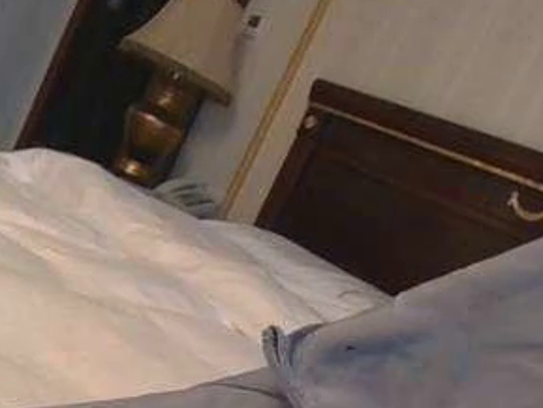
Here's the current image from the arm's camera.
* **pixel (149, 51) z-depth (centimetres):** 258
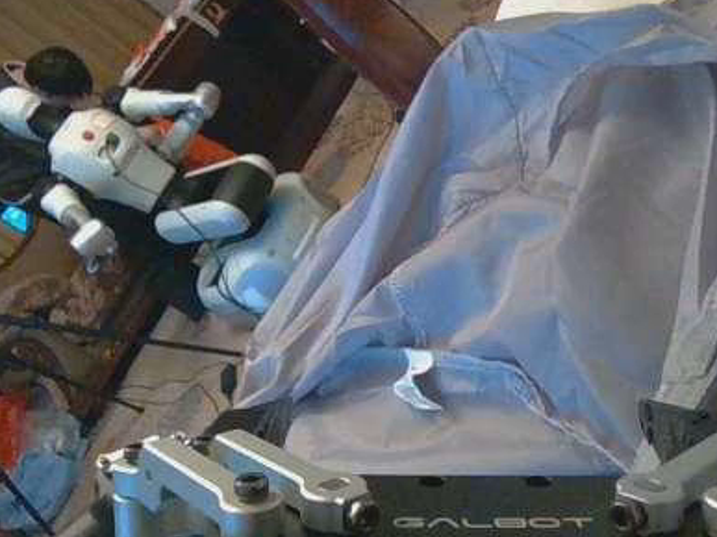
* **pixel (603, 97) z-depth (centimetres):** 35
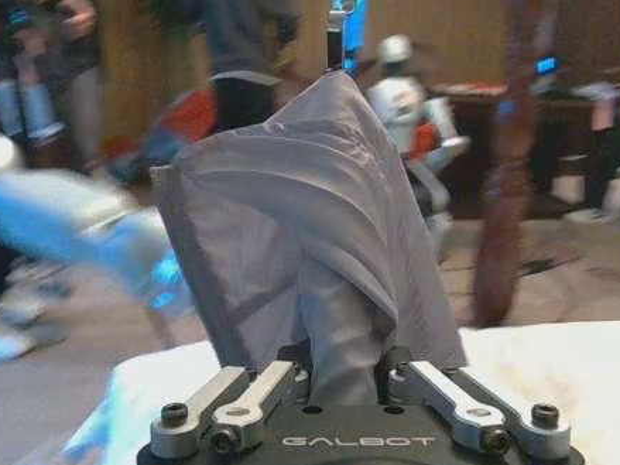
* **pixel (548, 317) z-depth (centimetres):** 240
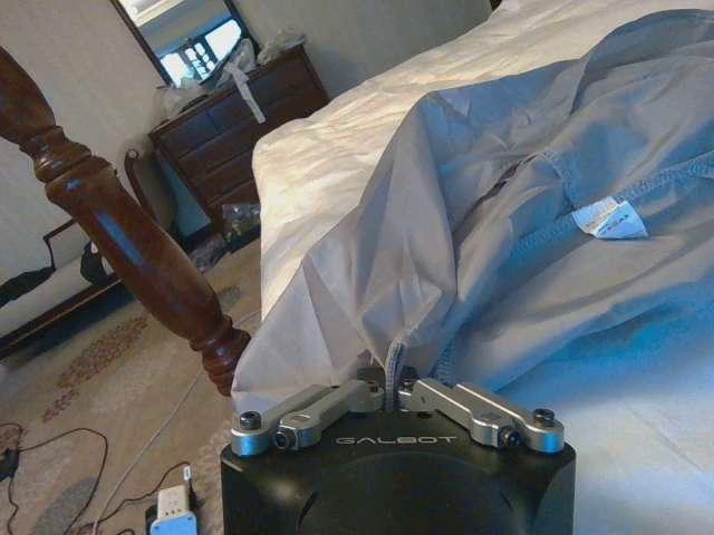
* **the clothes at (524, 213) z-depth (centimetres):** 26
